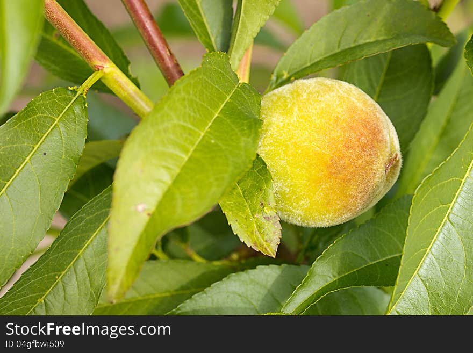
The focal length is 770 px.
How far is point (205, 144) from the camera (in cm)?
25.7
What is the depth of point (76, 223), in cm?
32.7
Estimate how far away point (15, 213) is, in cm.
29.8
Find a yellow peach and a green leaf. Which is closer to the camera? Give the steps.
Yellow peach: at (327, 150), depth: about 30.1 cm
Green leaf: at (180, 162), depth: about 24.9 cm
Depths: 24.9 < 30.1
Answer: green leaf
